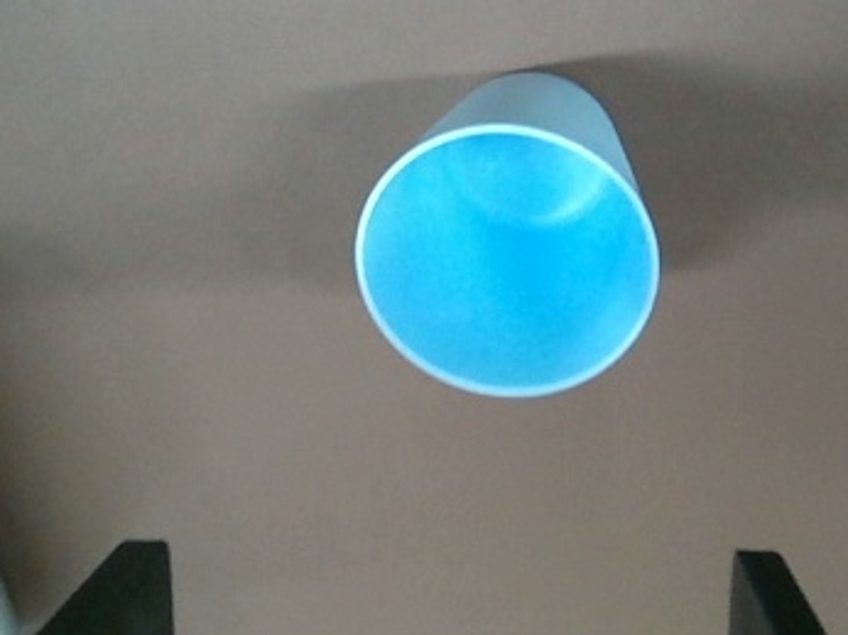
* **the blue cup from gripper fingertips (centimetres):** 16.6
